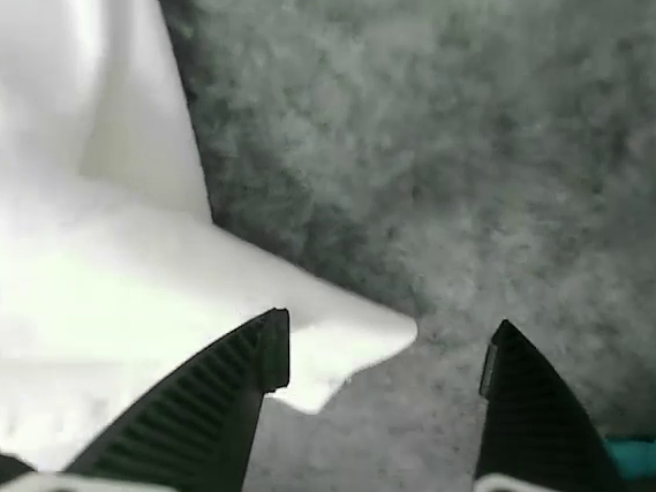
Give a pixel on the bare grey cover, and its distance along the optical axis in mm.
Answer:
[465, 115], 112 mm

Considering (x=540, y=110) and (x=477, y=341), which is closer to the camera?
(x=540, y=110)

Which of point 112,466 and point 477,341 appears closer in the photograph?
point 112,466

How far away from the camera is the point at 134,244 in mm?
136

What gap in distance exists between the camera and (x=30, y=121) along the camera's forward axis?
4.62 inches

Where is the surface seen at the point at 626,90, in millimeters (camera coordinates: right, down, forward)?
(60, -31, 105)

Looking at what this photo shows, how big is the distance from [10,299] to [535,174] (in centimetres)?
14.2

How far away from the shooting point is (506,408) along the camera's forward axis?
0.308 ft

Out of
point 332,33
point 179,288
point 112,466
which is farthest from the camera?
point 179,288

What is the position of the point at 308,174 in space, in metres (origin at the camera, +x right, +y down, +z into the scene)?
(-0.005, -0.017, 0.127)

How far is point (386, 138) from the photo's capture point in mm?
118

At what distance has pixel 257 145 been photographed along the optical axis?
0.123m

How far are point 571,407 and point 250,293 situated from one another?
84 millimetres

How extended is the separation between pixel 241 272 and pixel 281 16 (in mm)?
67

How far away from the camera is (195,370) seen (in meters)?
0.104

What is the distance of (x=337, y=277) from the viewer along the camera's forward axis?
0.149 meters

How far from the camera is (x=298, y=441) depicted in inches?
8.47

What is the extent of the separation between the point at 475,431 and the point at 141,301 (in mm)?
130
